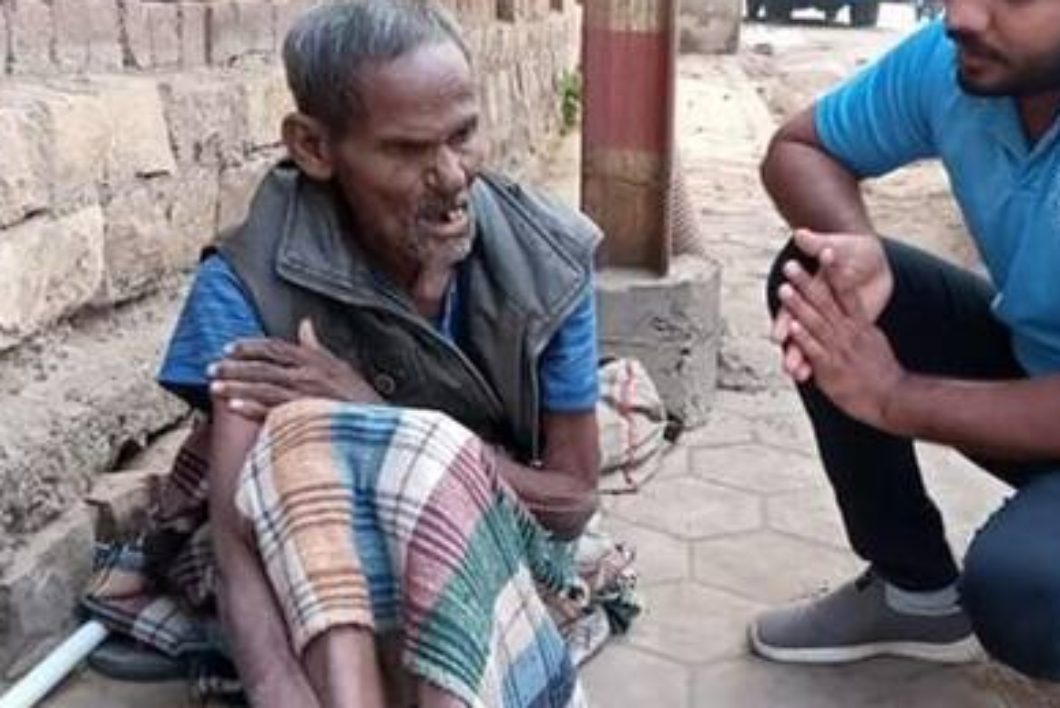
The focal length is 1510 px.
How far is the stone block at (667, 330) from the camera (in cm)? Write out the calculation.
Edges: (687, 255), (687, 427)
Actual span ~ 40.2 cm
Span in pixels = 427 - 255 = 172 px
Depth = focal length * actual span / span in pixels = 1510 * 40.2 / 172 = 352.9 cm
